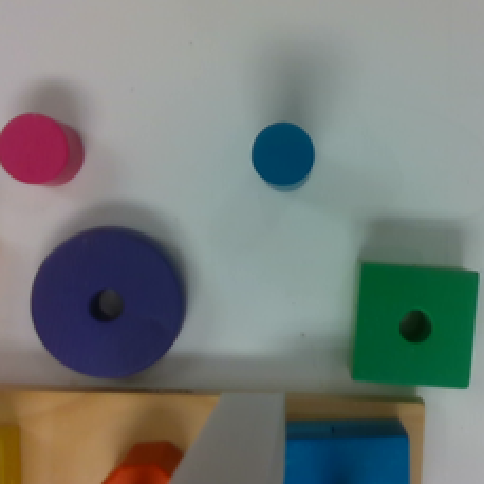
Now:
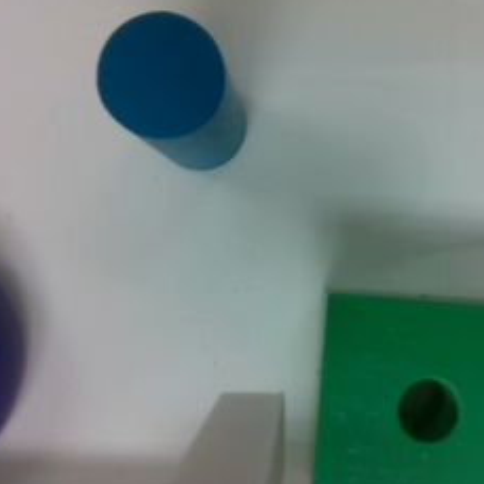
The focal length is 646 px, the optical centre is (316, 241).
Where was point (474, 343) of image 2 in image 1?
[441, 290]
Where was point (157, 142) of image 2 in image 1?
[277, 186]
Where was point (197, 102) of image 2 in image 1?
[300, 168]
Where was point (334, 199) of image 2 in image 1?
[363, 208]
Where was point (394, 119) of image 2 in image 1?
[398, 161]
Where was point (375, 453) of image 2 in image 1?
[386, 348]
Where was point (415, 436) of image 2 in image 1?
[408, 339]
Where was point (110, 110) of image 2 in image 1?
[258, 172]
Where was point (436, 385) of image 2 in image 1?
[420, 312]
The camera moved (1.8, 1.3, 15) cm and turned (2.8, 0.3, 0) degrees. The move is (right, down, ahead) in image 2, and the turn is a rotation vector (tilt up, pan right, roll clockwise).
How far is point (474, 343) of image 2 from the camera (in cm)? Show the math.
Match in image 1: (441, 290)
Lens distortion: small
Without the rotation = (441, 290) rotated by (-2.8, -0.3, 0) degrees = (438, 322)
Shift in x = 438 - 474 = -36 px
Pixels from centre = 438 - 316 = 122 px
Depth = (focal length × move right - pixels from centre × move ahead) / shift = (646 × 1.8 - 122 × 15) / (-36) = (1162.8 - 1830) / (-36) = -667.2 / (-36) = 18.5 cm
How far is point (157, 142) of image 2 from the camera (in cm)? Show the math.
Match in image 1: (277, 186)
Lens distortion: small
Without the rotation = (277, 186) rotated by (-2.8, -0.3, 0) degrees = (274, 218)
Shift in x = 274 - 157 = 117 px
Pixels from centre = 274 - 316 = -42 px
Depth = (focal length × move right - pixels from centre × move ahead) / shift = (646 × 1.8 - (-42) × 15) / 117 = (1162.8 - (-630)) / 117 = 1792.8 / 117 = 15.3 cm
